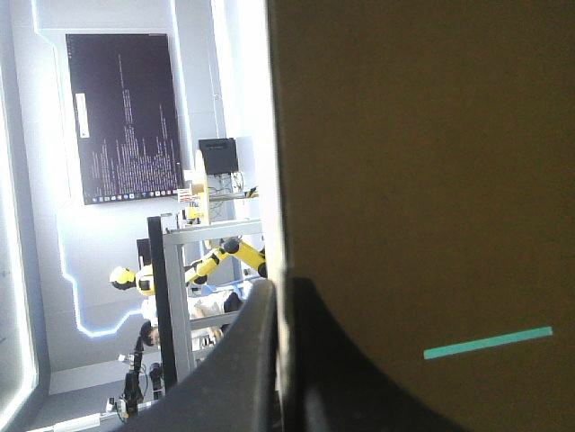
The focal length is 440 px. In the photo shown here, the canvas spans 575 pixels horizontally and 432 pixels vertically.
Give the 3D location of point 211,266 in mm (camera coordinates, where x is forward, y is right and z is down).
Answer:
(2777, -452, 457)

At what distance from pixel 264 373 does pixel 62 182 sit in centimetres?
502.6

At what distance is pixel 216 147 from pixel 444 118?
13.529 feet

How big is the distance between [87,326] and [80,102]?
2.308 meters

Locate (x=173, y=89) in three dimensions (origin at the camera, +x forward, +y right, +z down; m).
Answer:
(4.740, -1.170, -1.108)

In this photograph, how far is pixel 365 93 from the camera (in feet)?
0.373

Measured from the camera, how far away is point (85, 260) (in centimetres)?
462.3

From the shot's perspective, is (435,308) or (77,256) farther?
(77,256)

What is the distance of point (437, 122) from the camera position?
0.118 metres

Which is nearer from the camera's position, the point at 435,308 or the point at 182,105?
the point at 435,308

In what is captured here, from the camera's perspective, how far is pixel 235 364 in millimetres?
76

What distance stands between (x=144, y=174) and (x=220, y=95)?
116.9 cm

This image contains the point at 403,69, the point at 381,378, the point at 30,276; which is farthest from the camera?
the point at 30,276

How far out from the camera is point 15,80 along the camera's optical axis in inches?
174.71

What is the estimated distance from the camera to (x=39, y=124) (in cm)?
451.5

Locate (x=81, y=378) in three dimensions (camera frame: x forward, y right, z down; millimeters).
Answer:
(4637, -2091, 1908)

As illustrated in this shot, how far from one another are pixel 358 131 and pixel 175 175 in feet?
15.714

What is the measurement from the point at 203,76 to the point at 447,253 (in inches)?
193.93

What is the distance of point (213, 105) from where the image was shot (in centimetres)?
481.2

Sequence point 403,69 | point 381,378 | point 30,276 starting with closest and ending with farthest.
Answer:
point 381,378 < point 403,69 < point 30,276

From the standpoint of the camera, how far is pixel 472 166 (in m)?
0.121

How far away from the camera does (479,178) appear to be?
122 millimetres
